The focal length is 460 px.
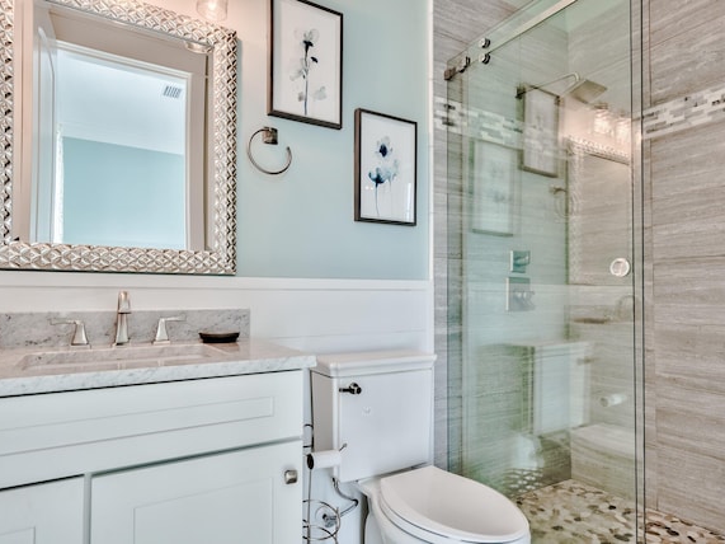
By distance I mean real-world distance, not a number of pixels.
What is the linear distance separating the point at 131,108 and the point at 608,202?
5.04 ft

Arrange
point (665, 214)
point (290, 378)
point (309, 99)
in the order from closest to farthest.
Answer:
point (290, 378), point (309, 99), point (665, 214)

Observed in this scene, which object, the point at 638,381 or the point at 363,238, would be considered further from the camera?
the point at 363,238

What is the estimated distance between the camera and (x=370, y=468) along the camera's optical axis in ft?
5.09

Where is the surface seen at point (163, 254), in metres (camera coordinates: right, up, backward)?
(-0.61, 0.05, -1.42)

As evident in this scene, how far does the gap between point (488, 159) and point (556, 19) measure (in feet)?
1.78

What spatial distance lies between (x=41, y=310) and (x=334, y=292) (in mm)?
904

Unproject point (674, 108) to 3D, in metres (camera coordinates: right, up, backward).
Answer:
(1.46, 0.76, -2.15)

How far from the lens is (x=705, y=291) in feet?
6.67

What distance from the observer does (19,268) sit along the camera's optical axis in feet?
4.06

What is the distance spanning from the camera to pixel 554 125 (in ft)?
5.53

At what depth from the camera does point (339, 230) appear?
178cm

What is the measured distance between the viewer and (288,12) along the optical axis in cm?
167

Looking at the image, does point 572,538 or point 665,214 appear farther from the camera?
point 665,214

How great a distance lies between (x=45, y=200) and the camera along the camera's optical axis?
128 cm

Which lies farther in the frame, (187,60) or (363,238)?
(363,238)

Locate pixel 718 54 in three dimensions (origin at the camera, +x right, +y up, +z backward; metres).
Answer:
(1.53, 0.94, -1.99)

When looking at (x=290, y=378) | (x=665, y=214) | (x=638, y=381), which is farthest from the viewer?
(x=665, y=214)

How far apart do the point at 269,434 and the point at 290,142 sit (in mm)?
1039

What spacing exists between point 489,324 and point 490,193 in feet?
1.78

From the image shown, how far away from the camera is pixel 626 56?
4.72 feet

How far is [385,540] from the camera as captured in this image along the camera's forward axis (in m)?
1.34

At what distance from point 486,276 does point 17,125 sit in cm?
164
